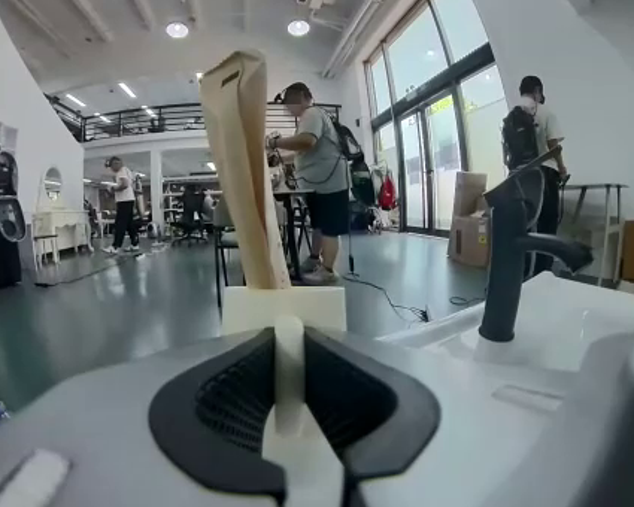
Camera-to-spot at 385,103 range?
It's roughly 4.51m from the lens.

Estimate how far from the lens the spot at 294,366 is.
0.10m, roughly.

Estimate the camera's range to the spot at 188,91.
Looks like 5.58m.

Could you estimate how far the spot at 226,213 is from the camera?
It's roughly 1.23m from the lens.

